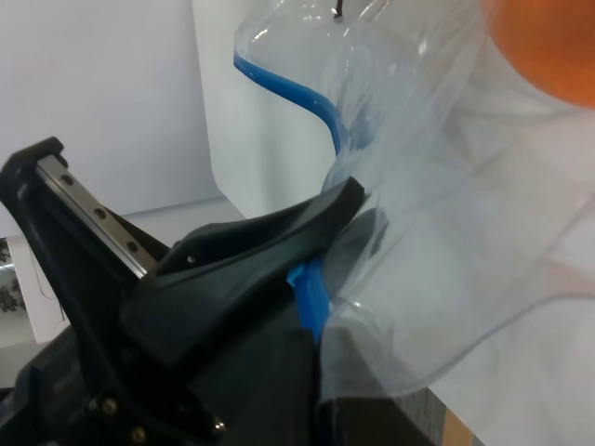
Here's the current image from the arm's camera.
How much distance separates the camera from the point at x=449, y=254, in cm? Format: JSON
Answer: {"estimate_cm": 32.4}
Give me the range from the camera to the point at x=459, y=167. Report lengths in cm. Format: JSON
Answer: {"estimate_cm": 31.1}
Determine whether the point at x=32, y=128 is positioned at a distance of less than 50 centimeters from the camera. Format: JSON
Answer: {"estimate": false}
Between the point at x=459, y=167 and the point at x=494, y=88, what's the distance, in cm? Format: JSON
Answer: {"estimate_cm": 4.7}
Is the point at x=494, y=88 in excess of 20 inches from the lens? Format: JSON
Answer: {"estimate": false}
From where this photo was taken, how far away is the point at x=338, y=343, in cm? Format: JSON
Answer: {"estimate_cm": 10.7}
